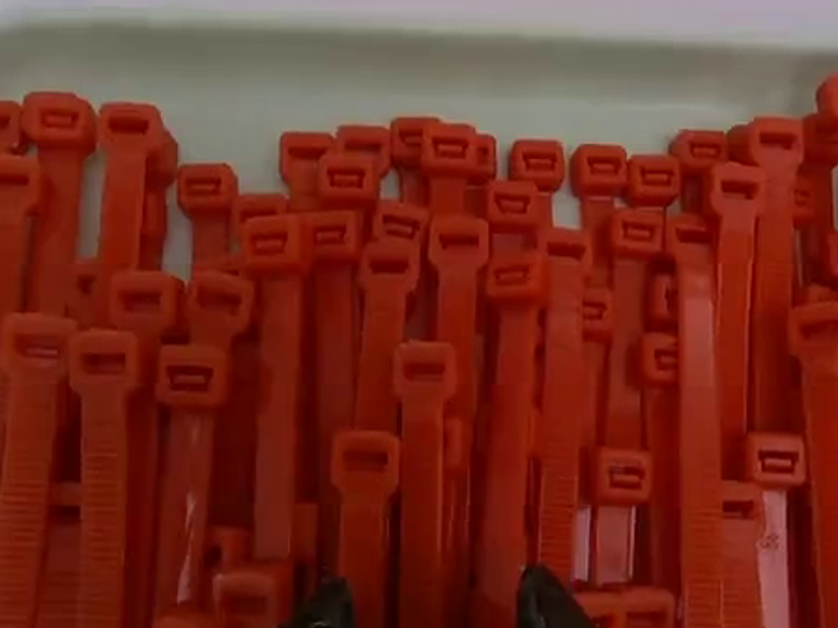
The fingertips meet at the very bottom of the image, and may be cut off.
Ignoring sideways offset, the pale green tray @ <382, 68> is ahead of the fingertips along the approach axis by 68 mm.
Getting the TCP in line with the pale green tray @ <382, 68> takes 10 mm to the left and 60 mm up.
